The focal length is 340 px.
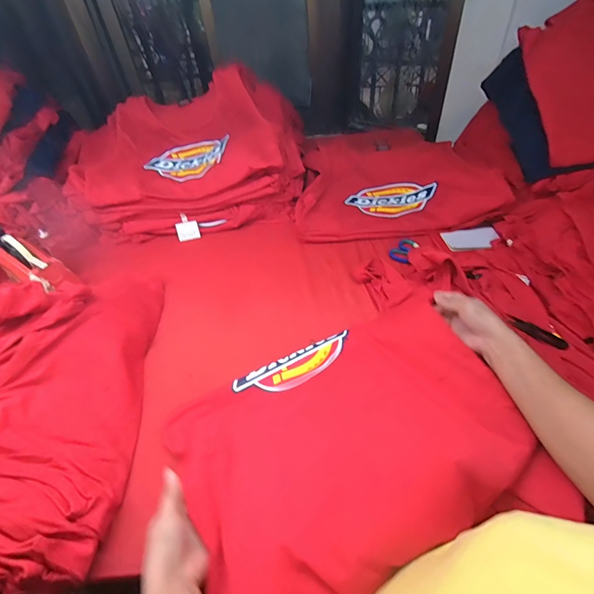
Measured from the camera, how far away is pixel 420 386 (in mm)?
502

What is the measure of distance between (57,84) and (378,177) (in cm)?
133.3

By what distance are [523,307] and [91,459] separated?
0.74 meters

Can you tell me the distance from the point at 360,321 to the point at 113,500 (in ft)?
1.56

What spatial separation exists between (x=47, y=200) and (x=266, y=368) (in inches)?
26.67

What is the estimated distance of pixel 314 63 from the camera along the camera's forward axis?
51.71 inches

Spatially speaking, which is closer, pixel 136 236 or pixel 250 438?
pixel 250 438

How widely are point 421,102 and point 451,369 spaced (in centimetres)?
119.7

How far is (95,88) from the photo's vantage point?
135.4cm

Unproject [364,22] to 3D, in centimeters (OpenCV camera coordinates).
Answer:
(27.0, -110.1, 135.9)

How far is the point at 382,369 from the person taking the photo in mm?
540

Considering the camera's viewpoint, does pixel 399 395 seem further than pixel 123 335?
No

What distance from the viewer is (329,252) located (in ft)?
2.57

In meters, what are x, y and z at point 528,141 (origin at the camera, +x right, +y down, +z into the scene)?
(0.472, -0.318, 0.692)

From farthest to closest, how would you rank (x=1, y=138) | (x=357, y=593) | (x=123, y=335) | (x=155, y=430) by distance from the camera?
(x=1, y=138)
(x=123, y=335)
(x=155, y=430)
(x=357, y=593)

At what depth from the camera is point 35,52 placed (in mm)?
1255

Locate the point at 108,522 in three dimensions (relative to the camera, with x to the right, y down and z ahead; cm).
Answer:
(-24.8, 29.7, 44.8)

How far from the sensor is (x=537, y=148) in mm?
686

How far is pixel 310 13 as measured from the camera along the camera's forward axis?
4.070ft

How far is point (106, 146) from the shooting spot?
2.978 feet

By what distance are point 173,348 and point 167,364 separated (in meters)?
0.04

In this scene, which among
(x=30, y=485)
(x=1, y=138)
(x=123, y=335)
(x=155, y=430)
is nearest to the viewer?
(x=30, y=485)

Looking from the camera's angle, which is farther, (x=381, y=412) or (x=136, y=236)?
(x=136, y=236)
